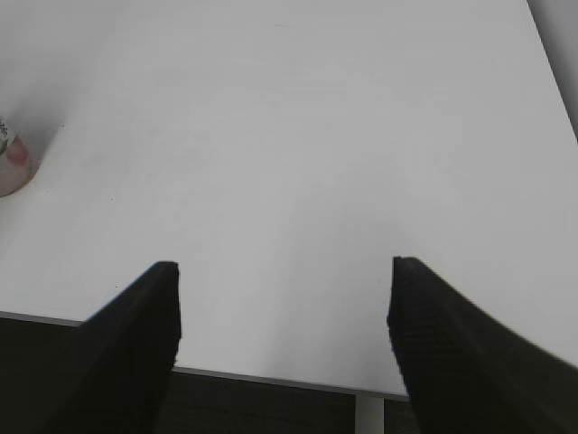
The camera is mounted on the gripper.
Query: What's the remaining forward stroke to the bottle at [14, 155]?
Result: 27.4 cm ahead.
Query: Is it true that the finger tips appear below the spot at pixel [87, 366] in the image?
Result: No.
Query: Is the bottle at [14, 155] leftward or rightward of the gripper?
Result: I'd say left.
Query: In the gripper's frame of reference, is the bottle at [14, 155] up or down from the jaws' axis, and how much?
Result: Shift 5.1 cm down.
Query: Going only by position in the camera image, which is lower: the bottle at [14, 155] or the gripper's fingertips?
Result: The gripper's fingertips are lower in the camera image.
